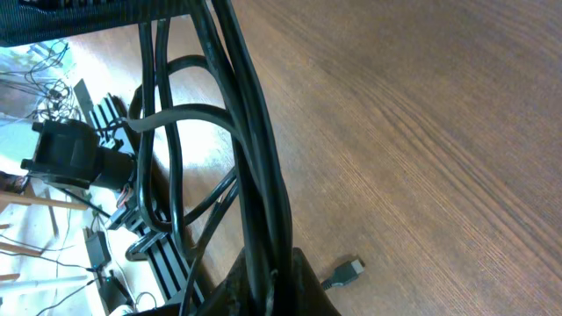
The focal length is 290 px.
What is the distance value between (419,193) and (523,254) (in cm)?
10.5

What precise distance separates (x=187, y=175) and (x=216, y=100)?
0.133m

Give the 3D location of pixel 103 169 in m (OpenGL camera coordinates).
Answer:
(-0.255, -0.018, -0.412)

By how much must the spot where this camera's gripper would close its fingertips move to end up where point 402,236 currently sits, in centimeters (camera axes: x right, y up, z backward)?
(13.9, -5.4, -22.3)

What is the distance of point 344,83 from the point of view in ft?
1.296

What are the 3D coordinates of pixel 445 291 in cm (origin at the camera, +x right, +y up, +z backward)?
(17.1, -13.7, -28.9)

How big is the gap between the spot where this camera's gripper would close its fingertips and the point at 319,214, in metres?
0.274

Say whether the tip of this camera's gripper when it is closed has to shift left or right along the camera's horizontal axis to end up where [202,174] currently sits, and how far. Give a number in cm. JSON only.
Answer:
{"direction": "left", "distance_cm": 12.0}

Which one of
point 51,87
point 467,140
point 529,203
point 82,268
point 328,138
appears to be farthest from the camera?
point 51,87

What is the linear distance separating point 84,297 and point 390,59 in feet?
6.275

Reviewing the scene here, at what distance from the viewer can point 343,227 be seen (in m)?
0.345

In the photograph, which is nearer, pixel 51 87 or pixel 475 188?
pixel 475 188

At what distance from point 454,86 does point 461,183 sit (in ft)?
0.384

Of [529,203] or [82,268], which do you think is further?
[82,268]

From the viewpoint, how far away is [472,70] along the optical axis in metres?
0.334

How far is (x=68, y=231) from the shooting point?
177.7 cm

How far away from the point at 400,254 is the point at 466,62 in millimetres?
240

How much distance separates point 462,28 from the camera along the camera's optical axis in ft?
1.155

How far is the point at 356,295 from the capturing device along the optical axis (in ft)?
1.052

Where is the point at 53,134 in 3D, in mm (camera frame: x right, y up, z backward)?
(-279, 28, -349)

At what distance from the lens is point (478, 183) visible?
0.302 m

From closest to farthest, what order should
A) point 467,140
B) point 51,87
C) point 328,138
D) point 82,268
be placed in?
point 467,140, point 328,138, point 82,268, point 51,87

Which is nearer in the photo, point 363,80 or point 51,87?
point 363,80

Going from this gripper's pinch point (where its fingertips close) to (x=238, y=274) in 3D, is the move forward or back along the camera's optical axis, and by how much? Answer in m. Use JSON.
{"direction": "back", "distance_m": 0.021}

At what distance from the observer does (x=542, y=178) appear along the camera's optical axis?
0.927 feet

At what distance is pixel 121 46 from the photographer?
2.084 feet

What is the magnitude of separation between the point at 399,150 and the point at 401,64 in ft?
0.384
